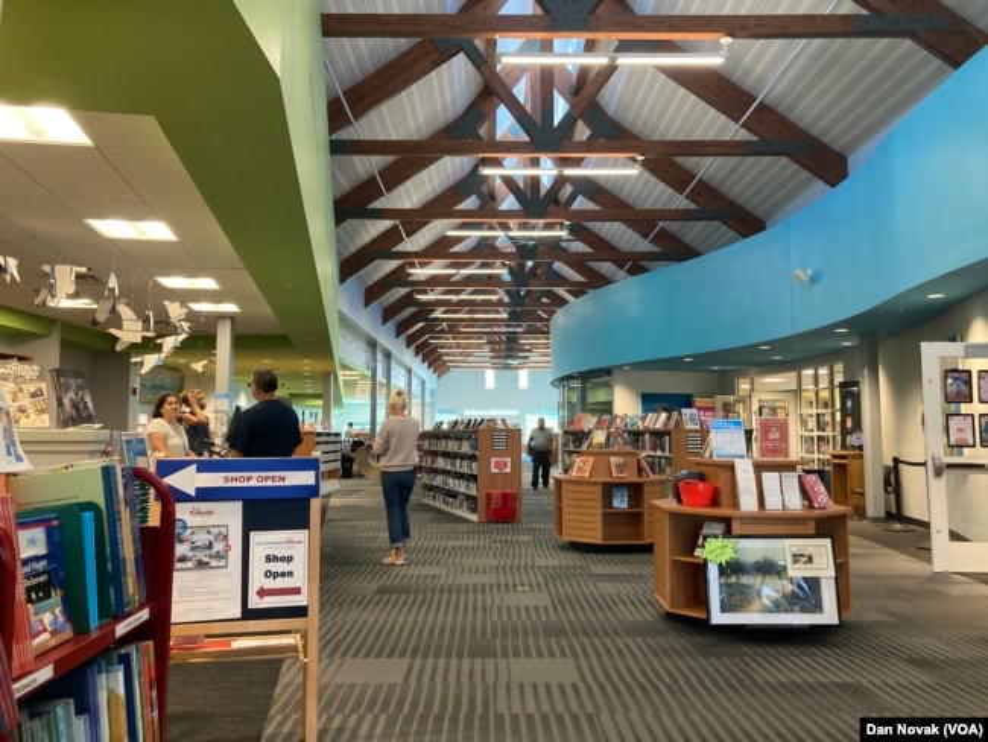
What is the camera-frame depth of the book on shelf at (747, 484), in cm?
465.6
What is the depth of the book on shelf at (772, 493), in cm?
470.3
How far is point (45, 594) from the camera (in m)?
1.419
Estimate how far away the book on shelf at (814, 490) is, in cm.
478.9
